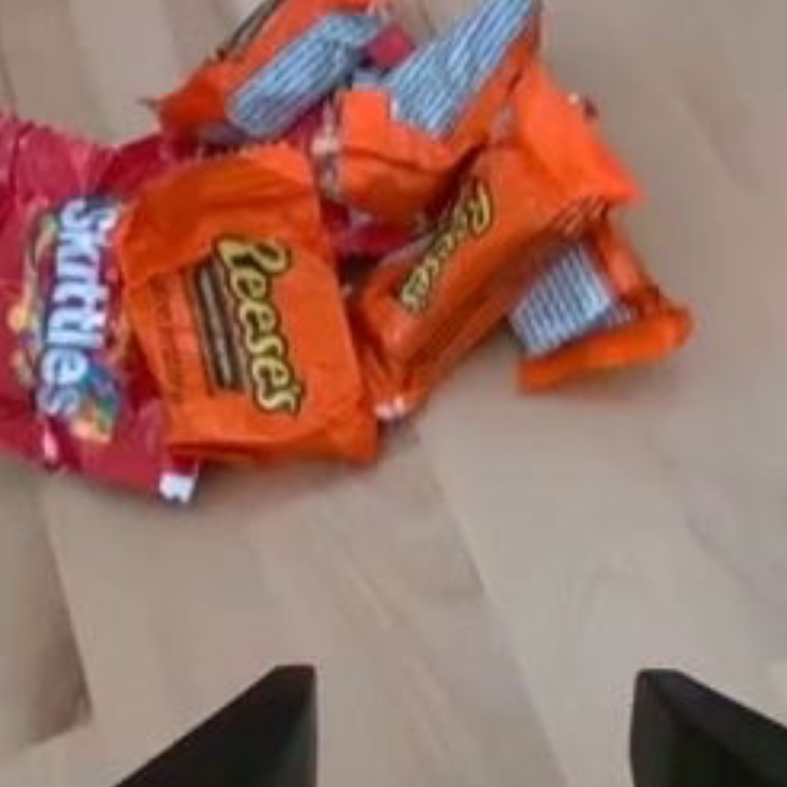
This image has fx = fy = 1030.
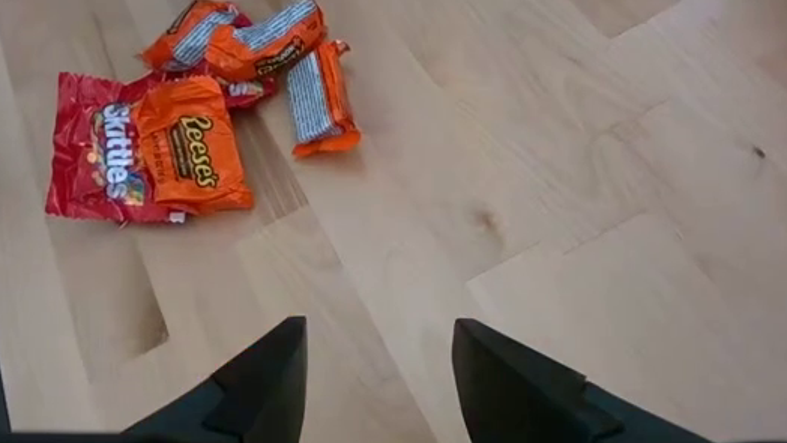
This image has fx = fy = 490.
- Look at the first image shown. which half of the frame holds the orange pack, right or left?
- Left
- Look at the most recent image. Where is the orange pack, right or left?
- Left
